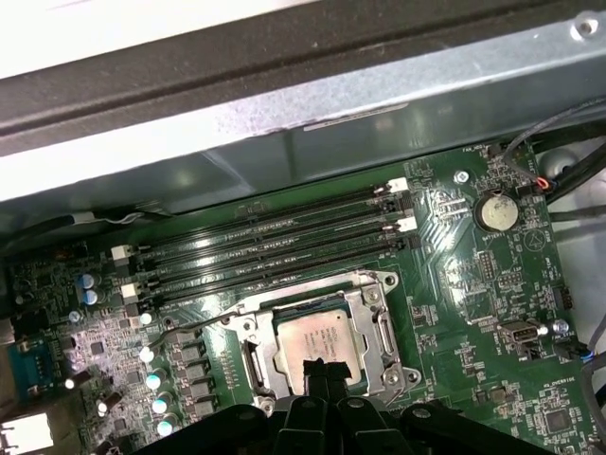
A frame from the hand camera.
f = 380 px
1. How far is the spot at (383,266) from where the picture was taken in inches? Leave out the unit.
8.2
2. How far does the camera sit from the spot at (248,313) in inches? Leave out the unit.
8.1
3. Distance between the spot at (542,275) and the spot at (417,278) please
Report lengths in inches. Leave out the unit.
2.8
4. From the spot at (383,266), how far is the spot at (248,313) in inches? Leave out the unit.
3.1
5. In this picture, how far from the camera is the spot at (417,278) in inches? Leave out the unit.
8.2
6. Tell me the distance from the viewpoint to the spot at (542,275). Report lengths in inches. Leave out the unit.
8.2
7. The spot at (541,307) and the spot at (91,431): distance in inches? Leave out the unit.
10.4
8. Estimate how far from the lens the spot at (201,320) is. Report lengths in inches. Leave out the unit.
8.2
